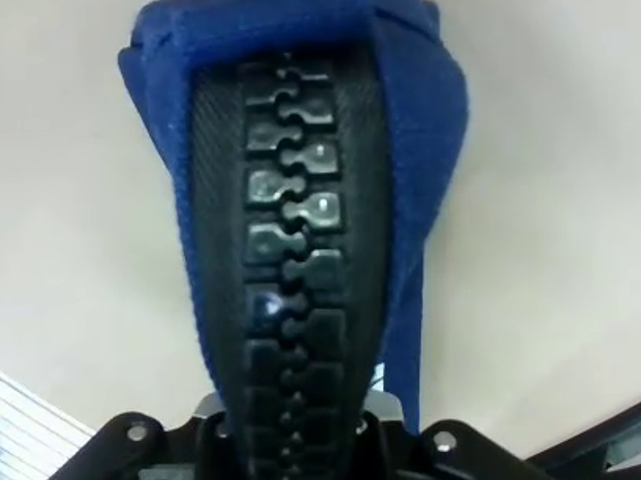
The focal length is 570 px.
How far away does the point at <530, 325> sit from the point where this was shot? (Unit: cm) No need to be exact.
About 19 cm.
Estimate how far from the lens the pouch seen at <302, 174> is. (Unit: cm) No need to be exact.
7 cm from the camera.
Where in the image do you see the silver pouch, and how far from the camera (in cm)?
I can't find the silver pouch in this picture.
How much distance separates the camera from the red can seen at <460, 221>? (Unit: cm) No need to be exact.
I can't tell, because I don't see any red can.
